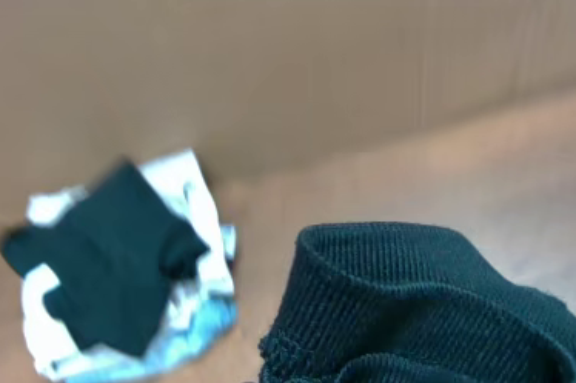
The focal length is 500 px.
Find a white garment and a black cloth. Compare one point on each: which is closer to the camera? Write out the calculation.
White garment: pixel (174, 176), depth ≈ 67.6 cm
Black cloth: pixel (119, 248), depth ≈ 57.1 cm
Compare the depths: 57.1 < 67.6
Closer to the camera: black cloth
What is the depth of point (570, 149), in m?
0.685
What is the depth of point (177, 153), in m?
0.709
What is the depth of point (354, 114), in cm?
70.8
